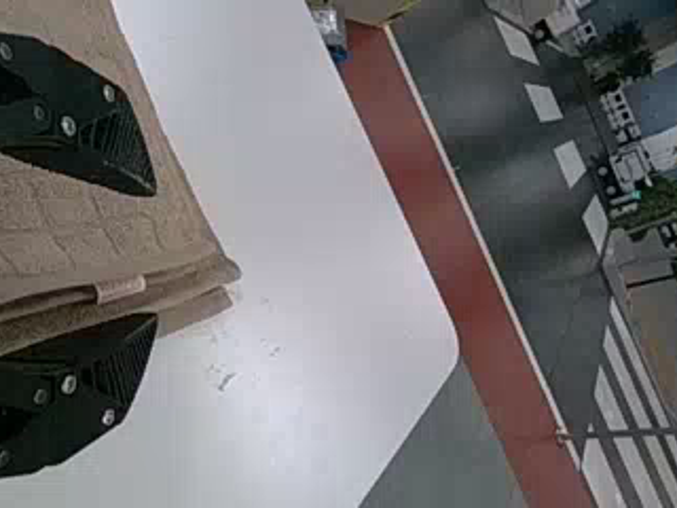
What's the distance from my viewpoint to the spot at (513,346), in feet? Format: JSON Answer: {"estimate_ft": 9}
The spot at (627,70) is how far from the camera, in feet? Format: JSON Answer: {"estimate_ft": 36}
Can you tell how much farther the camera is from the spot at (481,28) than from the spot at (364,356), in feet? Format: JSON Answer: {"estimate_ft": 15}
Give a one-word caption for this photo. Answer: Gripper
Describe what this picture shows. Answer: Two black gripper fingers are at the edge of a folded brown cloth on a white tabletop, with a reddish strip and a street scene with white road markings beyond the table.
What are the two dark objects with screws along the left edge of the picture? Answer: Black gripper fingers
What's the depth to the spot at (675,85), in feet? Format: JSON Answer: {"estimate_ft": 35}
